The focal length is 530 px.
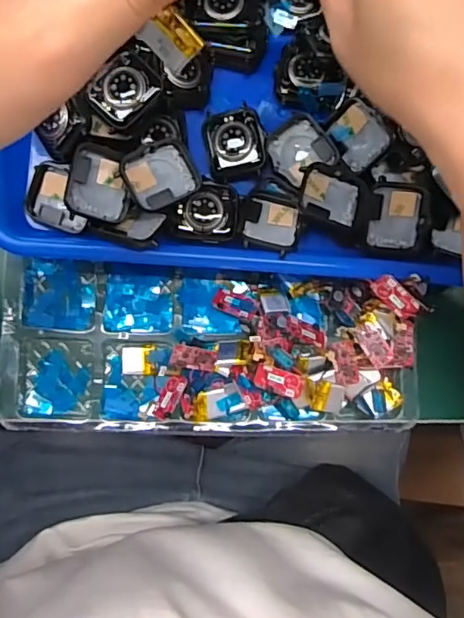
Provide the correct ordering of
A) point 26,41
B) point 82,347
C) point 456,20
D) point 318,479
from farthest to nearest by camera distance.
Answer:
point 318,479, point 82,347, point 456,20, point 26,41

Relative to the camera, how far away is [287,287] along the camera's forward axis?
336 millimetres

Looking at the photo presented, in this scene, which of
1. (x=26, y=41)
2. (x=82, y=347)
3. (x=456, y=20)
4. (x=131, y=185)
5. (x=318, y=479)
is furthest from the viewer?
(x=318, y=479)

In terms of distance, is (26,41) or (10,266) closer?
(26,41)

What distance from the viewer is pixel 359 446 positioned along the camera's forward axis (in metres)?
0.542

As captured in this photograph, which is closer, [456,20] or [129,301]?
[456,20]

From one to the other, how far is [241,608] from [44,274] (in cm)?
22.8

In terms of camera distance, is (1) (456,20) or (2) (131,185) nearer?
(1) (456,20)

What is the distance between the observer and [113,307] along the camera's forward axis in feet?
1.090

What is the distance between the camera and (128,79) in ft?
0.995

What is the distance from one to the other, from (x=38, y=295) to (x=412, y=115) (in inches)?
9.47

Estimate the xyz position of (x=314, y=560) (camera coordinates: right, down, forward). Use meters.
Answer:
(0.055, 0.168, 0.358)

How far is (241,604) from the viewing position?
29.0cm

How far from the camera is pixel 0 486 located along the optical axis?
498 millimetres

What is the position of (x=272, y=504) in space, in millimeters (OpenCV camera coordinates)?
(33, 162, 441)

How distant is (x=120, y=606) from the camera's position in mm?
271

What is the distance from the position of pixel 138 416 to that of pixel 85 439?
21.4 cm

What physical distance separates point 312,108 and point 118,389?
0.218 m

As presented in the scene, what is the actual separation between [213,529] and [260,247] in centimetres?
21.0

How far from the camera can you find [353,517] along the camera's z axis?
1.370 ft

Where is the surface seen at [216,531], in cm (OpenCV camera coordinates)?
(-1.1, 15.8, 37.9)

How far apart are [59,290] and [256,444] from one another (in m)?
0.304

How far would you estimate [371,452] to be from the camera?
54.6cm
